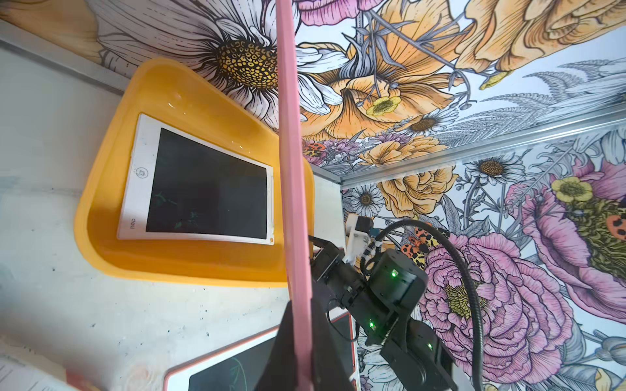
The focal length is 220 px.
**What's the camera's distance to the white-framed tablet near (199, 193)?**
13.2 in

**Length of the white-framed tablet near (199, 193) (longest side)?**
9.6 in

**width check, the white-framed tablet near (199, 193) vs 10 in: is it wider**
No

